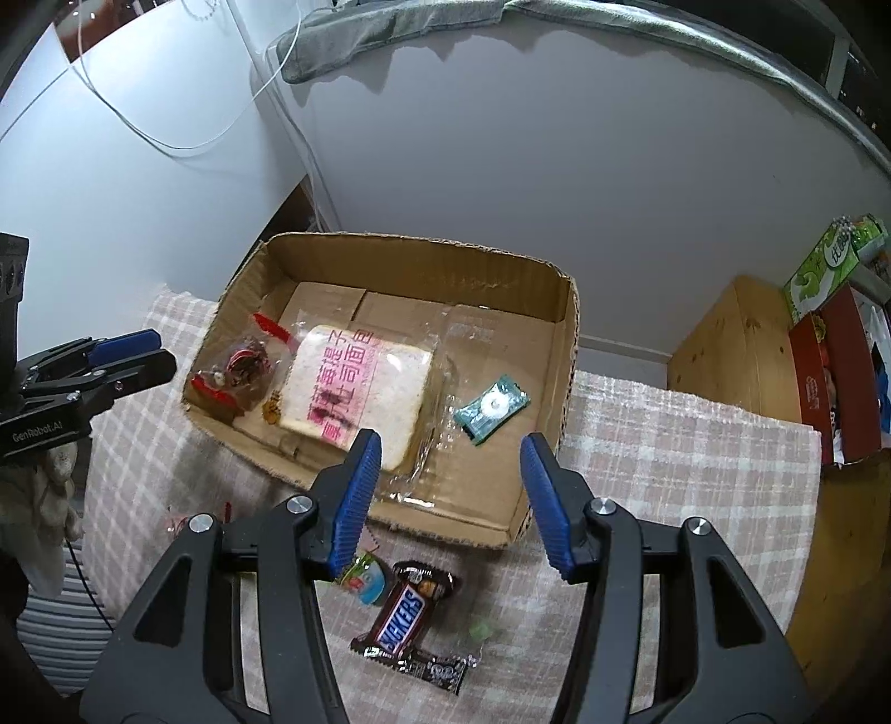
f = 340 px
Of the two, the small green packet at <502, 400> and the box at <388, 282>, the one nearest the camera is the small green packet.
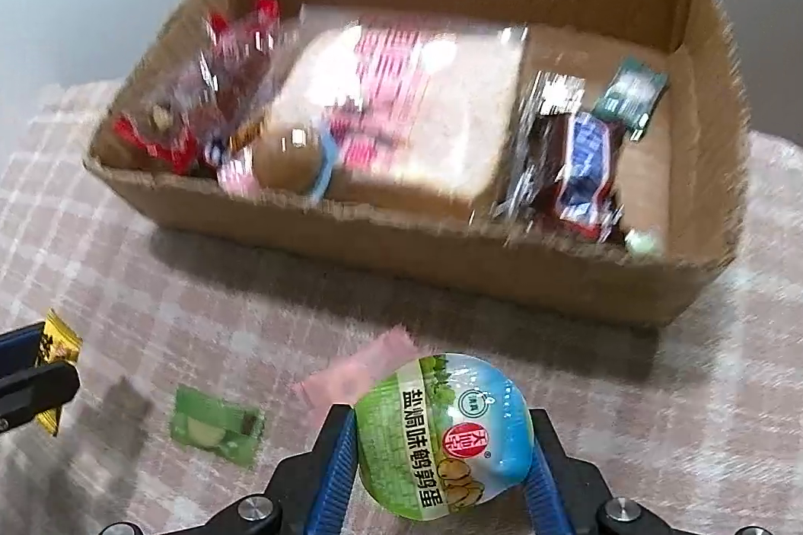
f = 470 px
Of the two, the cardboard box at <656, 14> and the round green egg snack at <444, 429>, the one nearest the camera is the round green egg snack.
